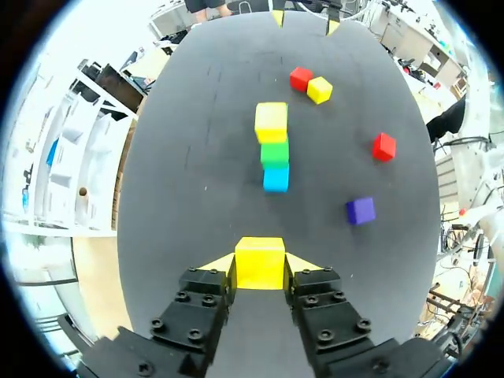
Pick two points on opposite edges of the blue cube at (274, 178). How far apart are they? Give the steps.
True span ≈ 3.0 cm
Edge pixels: (264, 178), (288, 178)
Span in the image = 288 − 264 = 24 px
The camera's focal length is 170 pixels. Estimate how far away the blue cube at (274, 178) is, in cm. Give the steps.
Distance = focal length × true span / span in the image = 170 × 3.0 / 24 = 21.2 cm
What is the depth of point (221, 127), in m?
0.258
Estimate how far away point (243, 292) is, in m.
0.212
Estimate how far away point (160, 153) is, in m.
0.269
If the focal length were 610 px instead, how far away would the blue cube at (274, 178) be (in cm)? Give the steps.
Distance = focal length × true span / span in the image = 610 × 3.0 / 24 = 76.2 cm
